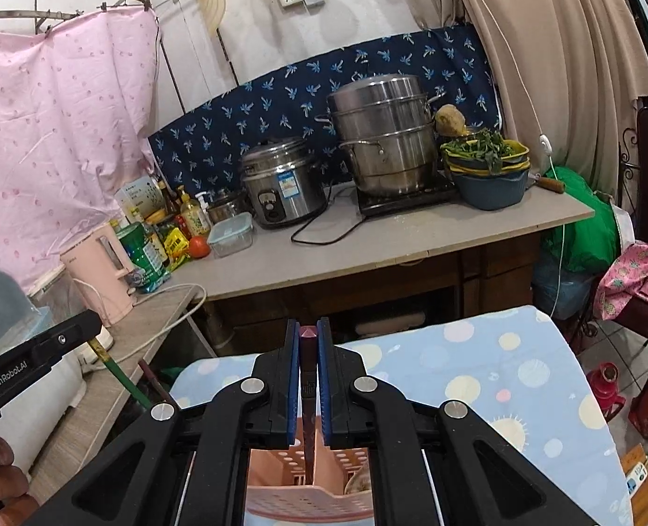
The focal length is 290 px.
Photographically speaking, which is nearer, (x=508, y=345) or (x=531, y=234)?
(x=508, y=345)

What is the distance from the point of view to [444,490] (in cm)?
4.7

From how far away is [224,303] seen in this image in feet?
2.749

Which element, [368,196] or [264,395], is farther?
[368,196]

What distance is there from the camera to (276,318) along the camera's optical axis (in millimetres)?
851

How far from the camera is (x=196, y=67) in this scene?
0.968 m

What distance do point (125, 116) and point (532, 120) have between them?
1.533m

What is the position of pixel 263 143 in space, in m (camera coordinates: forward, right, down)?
(0.892, -0.197, -0.397)

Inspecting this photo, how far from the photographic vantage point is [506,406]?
0.882 ft

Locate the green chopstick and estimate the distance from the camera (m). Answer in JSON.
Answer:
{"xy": [119, 375], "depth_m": 0.176}

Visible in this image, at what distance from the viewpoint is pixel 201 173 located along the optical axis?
1144mm

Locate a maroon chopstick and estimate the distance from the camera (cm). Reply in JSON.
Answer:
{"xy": [308, 392], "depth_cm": 11.2}

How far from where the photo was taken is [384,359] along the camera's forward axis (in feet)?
1.340

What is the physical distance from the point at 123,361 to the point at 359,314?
86.5 cm

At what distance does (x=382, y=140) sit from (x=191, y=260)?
0.720m

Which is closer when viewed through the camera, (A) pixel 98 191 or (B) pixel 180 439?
(B) pixel 180 439

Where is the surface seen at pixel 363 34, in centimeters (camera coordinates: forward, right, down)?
(89.1, 17.1, -91.1)

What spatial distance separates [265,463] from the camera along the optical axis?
22.7 cm

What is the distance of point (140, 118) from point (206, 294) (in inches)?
34.96
